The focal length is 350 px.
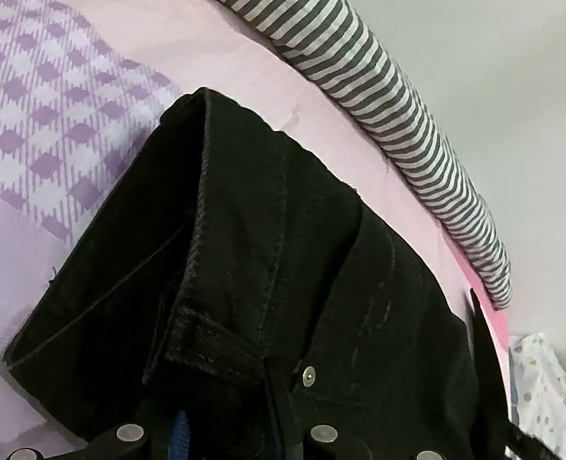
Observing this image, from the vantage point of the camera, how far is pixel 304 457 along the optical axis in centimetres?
7.0

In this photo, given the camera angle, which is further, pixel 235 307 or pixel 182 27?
pixel 182 27

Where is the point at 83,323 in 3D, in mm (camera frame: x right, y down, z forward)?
(-73, 33, 113)

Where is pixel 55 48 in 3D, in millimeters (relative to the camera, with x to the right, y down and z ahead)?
(-135, -122, 169)

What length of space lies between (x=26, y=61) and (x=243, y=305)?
18.8 centimetres

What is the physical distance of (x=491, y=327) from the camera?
0.639 m

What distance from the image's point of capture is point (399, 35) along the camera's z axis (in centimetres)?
49.5

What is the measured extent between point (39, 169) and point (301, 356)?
0.488 feet

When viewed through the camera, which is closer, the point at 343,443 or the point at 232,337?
the point at 343,443

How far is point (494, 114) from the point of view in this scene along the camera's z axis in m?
0.548

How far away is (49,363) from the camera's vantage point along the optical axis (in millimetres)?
99

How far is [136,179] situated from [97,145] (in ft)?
0.126

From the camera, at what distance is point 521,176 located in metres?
0.613

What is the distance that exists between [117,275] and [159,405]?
0.064 m

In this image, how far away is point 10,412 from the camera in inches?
3.40

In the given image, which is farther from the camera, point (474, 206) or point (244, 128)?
point (474, 206)

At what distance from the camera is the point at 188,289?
101 millimetres
